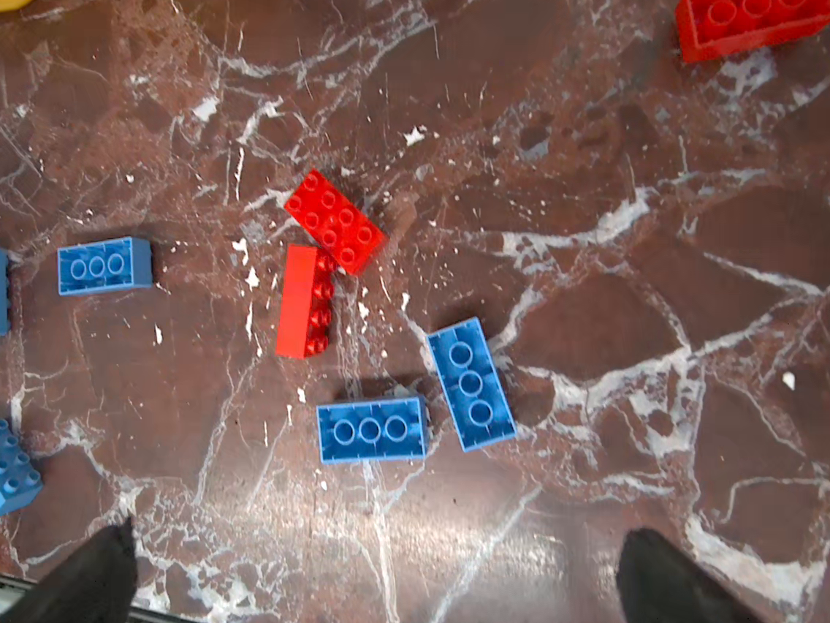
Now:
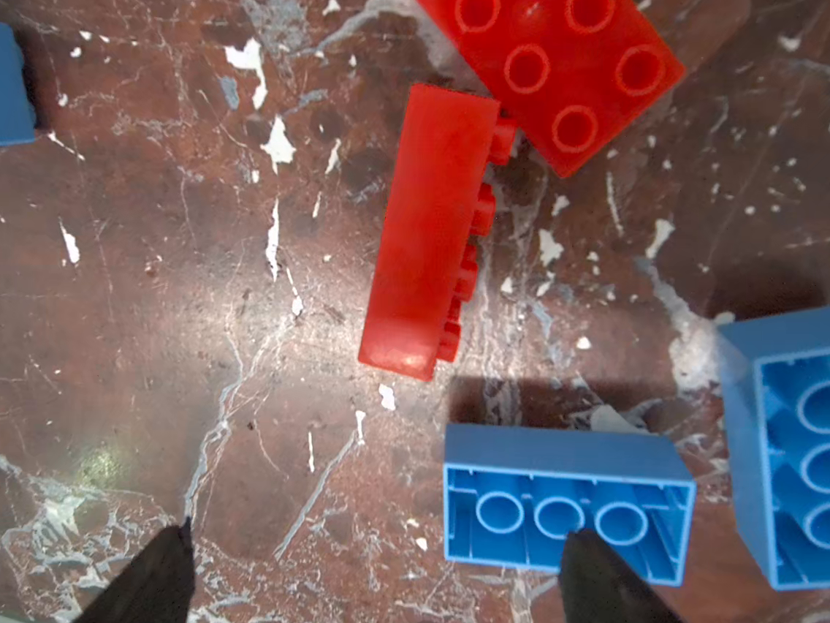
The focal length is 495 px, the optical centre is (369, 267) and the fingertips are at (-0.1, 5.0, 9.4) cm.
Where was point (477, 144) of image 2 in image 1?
[310, 262]
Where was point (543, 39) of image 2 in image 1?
[334, 228]
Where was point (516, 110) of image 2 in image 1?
[328, 251]
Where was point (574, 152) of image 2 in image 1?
[349, 264]
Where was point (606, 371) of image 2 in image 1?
[396, 367]
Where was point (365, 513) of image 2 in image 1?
[294, 470]
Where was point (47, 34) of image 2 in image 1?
[162, 243]
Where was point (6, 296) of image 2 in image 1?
[122, 365]
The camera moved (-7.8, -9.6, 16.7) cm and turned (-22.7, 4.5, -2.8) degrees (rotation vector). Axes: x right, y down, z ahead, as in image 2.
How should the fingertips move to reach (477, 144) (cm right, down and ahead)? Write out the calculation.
In image 1: (310, 262)
Lens distortion: small
With the camera's turn undone = (310, 262) rotated by (22.7, -4.5, 2.8) degrees = (268, 48)
Disparity in x = 268 - 477 = -209 px
Pixels from centre = 268 - 369 = -101 px
Depth = (focal length · move right - pixels from centre · move ahead) / disparity = (495 · (-7.8) - (-101) · 16.7) / (-209) = (-3861 - (-1686.7)) / (-209) = -2174.3 / (-209) = 10.4 cm
Right of the camera ≈ 2.3 cm
Down from the camera ≈ -2.4 cm
Offset = (right, down, depth) - fingertips = (2.3, -2.4, 10.4) - (-0.1, 5.0, 9.4) = (2.4, -7.4, 1.0) cm
Between the fingers? no
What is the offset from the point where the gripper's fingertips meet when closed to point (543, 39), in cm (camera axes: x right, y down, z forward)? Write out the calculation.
In image 1: (334, 228)
Lens distortion: small
With the camera's turn undone = (334, 228) rotated by (22.7, -4.5, 2.8) degrees = (295, 8)
Disparity in x = 295 - 543 = -248 px
Pixels from centre = 295 - 369 = -74 px
Depth = (focal length · move right - pixels from centre · move ahead) / disparity = (495 · (-7.8) - (-74) · 16.7) / (-248) = (-3861 - (-1235.8)) / (-248) = -2625.2 / (-248) = 10.6 cm
Right of the camera ≈ 3.7 cm
Down from the camera ≈ -4.6 cm
Offset = (right, down, depth) - fingertips = (3.7, -4.6, 10.6) - (-0.1, 5.0, 9.4) = (3.8, -9.6, 1.2) cm
Between the fingers? no
